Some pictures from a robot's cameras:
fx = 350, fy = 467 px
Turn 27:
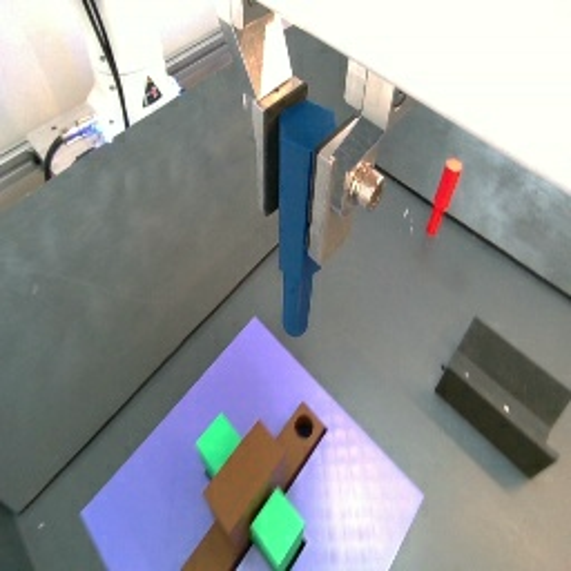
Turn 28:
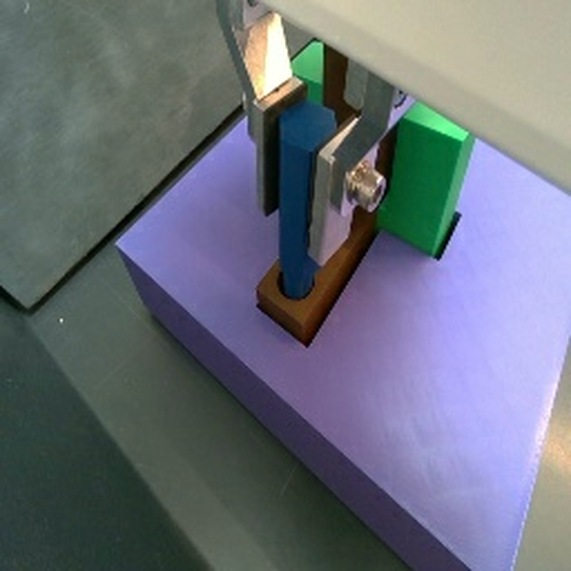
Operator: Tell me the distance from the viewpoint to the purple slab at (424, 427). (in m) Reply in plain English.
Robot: About 0.147m.
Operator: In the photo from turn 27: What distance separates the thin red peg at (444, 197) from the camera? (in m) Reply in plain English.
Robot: 0.515m or so.
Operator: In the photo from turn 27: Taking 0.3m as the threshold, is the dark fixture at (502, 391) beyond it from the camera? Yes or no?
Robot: Yes
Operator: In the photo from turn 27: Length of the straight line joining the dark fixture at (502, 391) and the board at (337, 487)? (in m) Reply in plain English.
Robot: They're about 0.247m apart.
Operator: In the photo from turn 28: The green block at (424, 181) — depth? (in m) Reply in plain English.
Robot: That's 0.171m.
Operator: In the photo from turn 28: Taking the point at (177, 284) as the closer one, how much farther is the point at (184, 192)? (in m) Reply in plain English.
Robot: The point at (184, 192) is farther by 0.039m.
